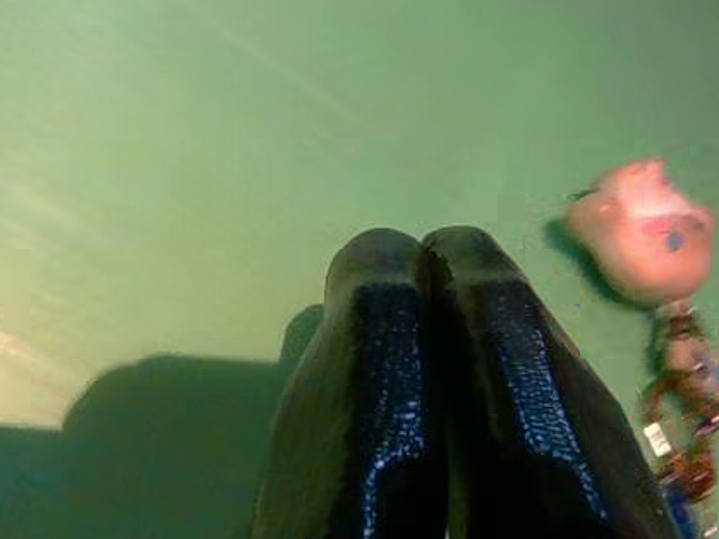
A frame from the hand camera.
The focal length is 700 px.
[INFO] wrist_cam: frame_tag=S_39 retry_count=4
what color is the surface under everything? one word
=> Green
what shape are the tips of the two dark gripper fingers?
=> The fingertips are rounded.
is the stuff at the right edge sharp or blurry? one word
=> Blurry
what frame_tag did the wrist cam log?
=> The logged frame_tag is S_39.
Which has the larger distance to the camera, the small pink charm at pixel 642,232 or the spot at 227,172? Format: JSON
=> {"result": "small pink charm at pixel 642,232"}
